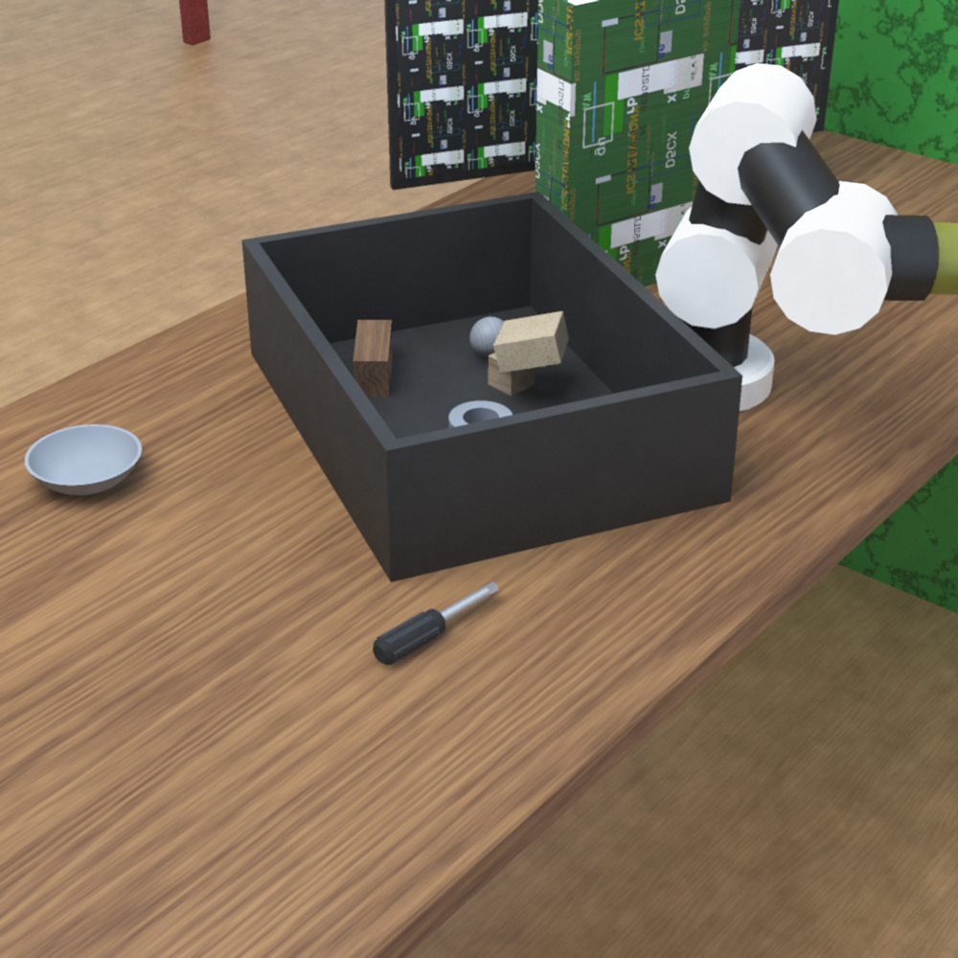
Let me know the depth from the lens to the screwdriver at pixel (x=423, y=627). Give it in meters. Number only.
1.21
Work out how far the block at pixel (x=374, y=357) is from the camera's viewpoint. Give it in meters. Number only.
1.51
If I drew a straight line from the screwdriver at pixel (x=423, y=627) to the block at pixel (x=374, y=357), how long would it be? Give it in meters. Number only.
0.37
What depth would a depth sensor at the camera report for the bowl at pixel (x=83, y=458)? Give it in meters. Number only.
1.43
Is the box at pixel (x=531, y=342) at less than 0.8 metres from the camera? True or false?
False
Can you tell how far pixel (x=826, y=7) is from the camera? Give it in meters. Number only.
1.81
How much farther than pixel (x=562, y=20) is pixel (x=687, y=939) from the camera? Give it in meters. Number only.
0.27
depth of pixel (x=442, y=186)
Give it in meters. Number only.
3.54
